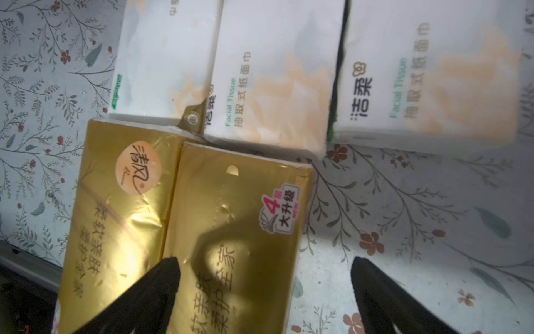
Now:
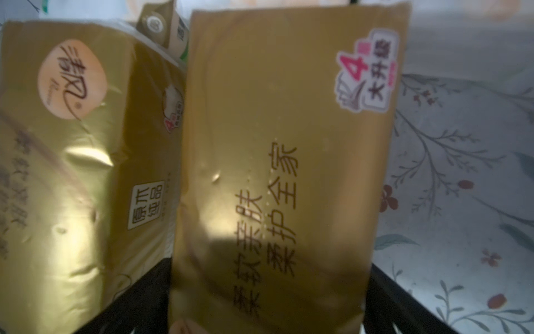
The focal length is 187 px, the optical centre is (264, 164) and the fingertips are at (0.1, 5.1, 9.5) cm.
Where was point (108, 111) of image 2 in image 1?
[161, 187]
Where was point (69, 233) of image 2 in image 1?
[129, 277]
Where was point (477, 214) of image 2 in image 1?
[451, 259]
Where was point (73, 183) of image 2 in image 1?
[134, 240]
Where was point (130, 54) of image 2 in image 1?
[177, 149]
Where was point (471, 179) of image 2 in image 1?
[442, 229]
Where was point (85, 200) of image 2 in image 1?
[141, 252]
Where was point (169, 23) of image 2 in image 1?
[202, 116]
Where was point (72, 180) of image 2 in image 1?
[134, 238]
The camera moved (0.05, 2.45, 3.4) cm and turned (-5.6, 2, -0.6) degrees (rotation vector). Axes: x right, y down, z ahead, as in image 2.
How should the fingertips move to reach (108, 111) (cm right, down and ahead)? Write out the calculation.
Same point in image 1: (161, 187)
Lens distortion: small, but non-square pixels can throw off triangulation
Depth ~ 8.5 cm
Right of the camera ~ -7.1 cm
Down from the camera ~ -2.2 cm
Offset = (right, down, depth) - fingertips = (-7.1, -2.2, 8.5) - (0.1, 5.1, 9.5) = (-7.2, -7.3, -1.0) cm
Between the fingers? no
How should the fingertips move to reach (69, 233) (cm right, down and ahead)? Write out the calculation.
Same point in image 1: (129, 277)
Lens distortion: small
With the camera's turn undone = (129, 277) rotated by (5.6, -2, 0.6) degrees = (125, 254)
Shift in x = 125 - 69 = 56 px
Pixels from centre = 125 - 264 = -139 px
Depth = (focal length * move right - pixels from centre * move ahead) / shift = (187 * 0.05 - (-139) * 3.4) / 56 = (9.35 - (-472.6)) / 56 = 481.95 / 56 = 8.6 cm
Right of the camera ~ -9.0 cm
Down from the camera ~ 3.0 cm
Offset = (right, down, depth) - fingertips = (-9.0, 3.0, 8.6) - (0.1, 5.1, 9.5) = (-9.1, -2.1, -0.9) cm
Between the fingers? no
